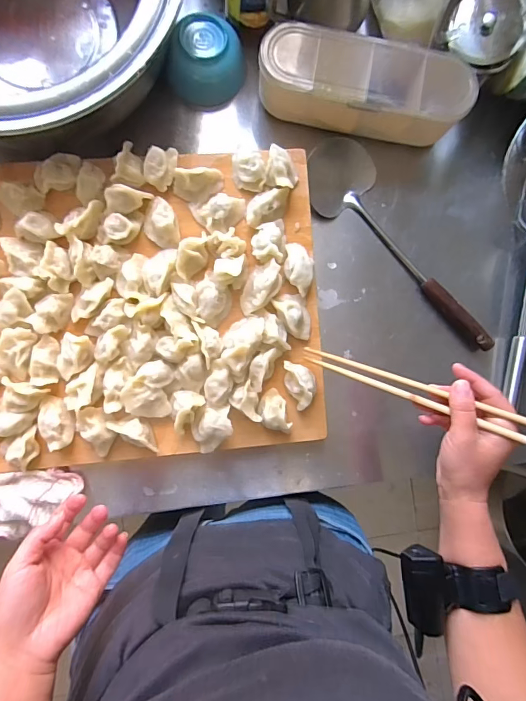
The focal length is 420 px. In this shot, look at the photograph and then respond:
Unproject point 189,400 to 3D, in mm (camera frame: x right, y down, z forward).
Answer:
(-86, 58, 491)

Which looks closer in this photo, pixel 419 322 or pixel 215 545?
pixel 215 545

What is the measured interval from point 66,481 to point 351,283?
0.44m

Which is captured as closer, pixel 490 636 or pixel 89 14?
pixel 490 636

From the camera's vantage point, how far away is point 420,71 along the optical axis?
1.692ft

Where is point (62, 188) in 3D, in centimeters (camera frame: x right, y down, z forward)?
(-22.9, -18.5, 47.9)

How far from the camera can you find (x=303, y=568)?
0.39 metres

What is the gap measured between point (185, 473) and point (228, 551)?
0.452 ft

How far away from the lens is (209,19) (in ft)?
1.70

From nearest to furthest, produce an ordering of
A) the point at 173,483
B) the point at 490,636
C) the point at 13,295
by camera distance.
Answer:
1. the point at 490,636
2. the point at 13,295
3. the point at 173,483

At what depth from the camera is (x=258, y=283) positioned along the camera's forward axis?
1.618ft

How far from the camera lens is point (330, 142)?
54.3 centimetres

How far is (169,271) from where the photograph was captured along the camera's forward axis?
478 mm

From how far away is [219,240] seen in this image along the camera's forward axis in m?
0.48

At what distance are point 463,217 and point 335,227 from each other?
0.18 meters

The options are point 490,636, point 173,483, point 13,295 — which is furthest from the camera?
point 173,483

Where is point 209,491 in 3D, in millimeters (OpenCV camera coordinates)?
(-67, 177, 525)

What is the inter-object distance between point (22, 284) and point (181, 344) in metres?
0.19

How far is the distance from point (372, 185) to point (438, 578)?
46.7cm

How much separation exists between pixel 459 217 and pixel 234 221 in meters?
0.32

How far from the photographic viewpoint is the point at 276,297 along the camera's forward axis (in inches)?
19.89

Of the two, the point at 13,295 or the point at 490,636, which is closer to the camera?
the point at 490,636

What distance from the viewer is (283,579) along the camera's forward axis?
0.37m
